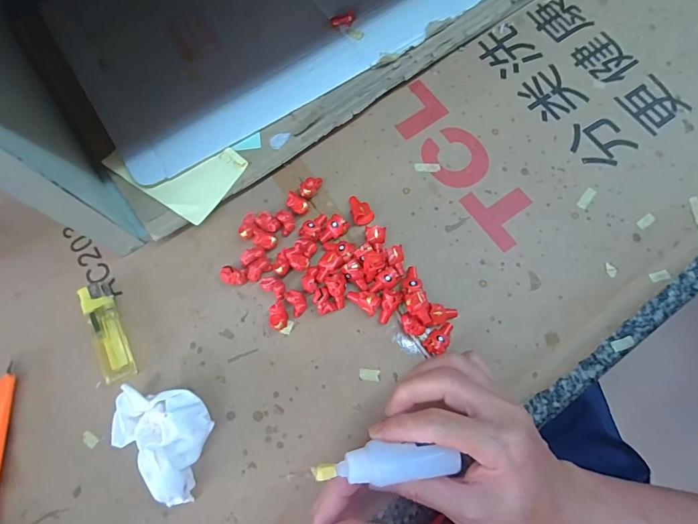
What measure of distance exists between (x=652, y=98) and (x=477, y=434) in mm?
353

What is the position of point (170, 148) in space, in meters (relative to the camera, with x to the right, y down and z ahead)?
(-0.150, -0.095, 0.342)

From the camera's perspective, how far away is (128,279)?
0.330 m

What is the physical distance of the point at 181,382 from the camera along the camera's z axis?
0.307 meters

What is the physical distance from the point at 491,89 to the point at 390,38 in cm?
10.4

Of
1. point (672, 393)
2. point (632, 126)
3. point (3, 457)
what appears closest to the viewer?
point (3, 457)

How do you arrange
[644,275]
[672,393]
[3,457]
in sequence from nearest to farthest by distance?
[3,457], [644,275], [672,393]

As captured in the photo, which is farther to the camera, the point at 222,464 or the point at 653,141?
the point at 653,141

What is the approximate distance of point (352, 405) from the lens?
0.987 feet

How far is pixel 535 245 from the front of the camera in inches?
13.16

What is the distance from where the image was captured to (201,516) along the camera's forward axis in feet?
0.920

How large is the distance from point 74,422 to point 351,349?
0.689 ft

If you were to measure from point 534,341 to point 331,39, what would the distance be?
1.042 ft

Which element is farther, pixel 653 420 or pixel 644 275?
pixel 653 420

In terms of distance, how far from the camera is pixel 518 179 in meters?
0.353

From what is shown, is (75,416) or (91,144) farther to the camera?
(91,144)

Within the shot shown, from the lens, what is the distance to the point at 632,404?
1121 mm

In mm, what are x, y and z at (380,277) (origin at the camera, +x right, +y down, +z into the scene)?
(25, 12, 316)

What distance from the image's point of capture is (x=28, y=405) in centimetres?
30.3

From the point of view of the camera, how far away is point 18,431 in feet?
0.974

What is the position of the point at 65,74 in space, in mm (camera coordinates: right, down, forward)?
(-253, -167, 363)

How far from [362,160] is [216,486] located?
0.279 m

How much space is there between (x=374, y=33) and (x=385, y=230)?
0.191 meters
